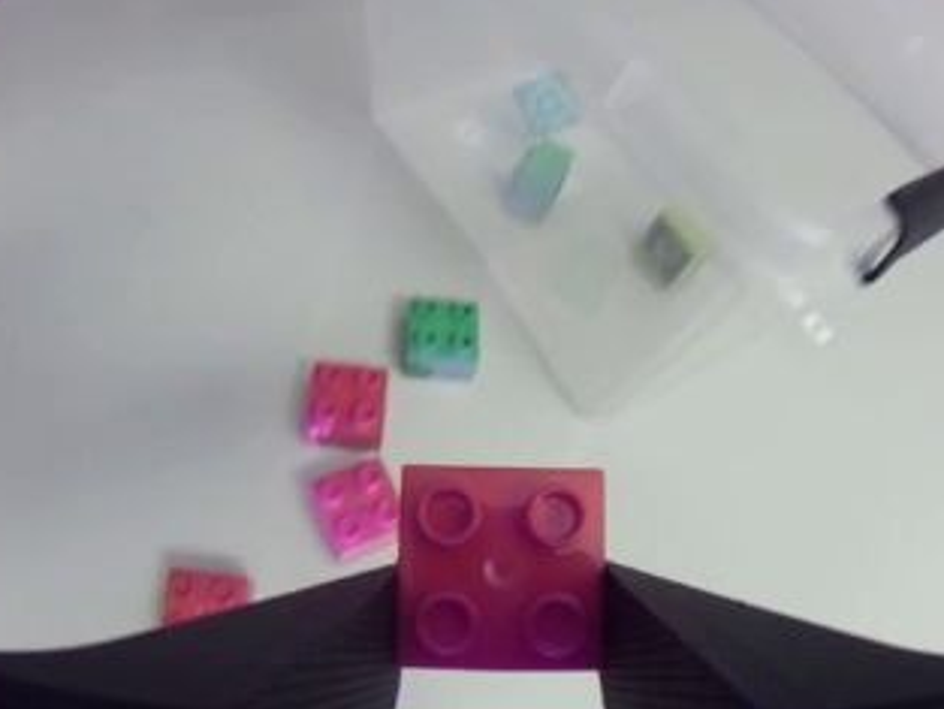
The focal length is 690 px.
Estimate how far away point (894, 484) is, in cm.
34.3
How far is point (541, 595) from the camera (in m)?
0.099
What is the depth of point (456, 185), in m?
0.326
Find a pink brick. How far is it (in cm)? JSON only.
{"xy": [499, 568], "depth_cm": 9.9}
